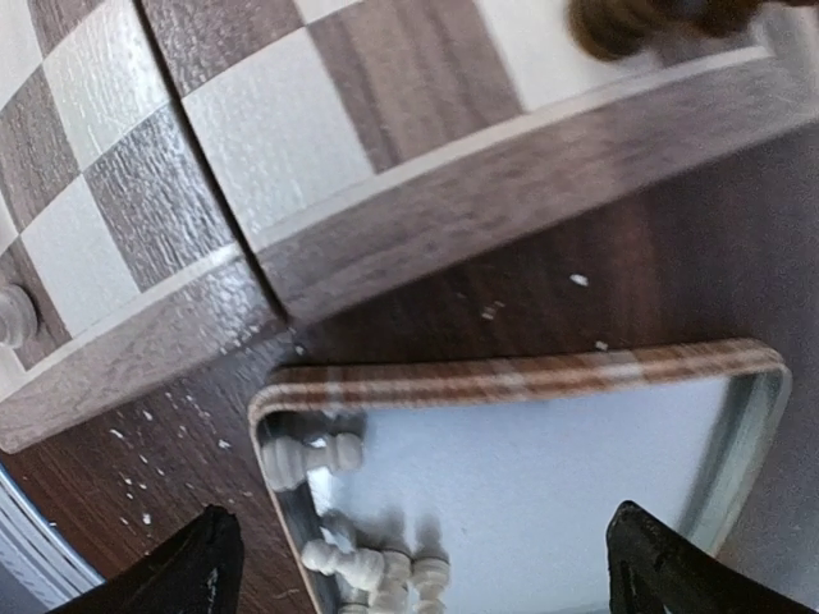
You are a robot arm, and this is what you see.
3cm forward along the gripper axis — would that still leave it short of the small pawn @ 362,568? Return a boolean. False
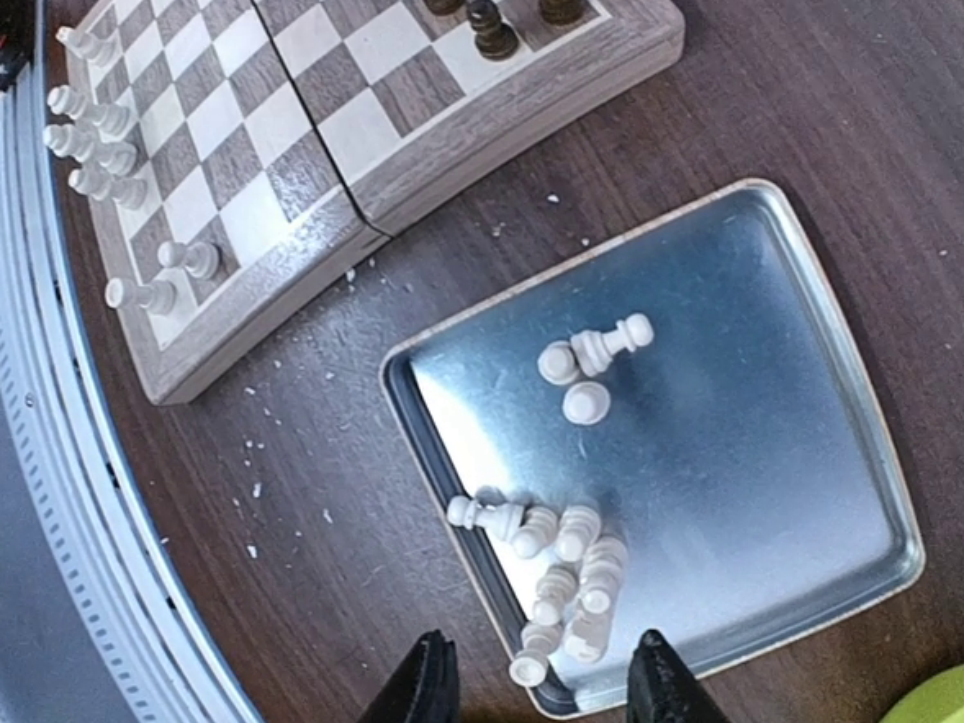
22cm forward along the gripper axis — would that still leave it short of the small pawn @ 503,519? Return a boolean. False
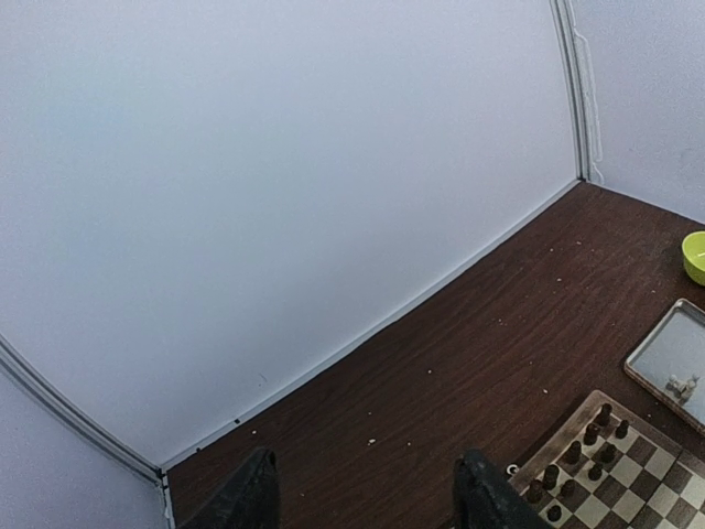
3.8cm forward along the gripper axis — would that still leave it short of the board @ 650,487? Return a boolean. True
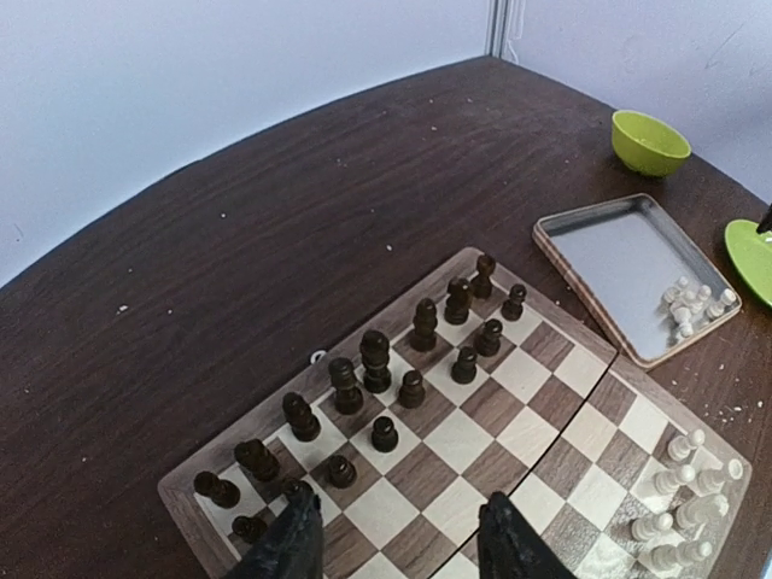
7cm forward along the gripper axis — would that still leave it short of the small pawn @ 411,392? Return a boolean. True
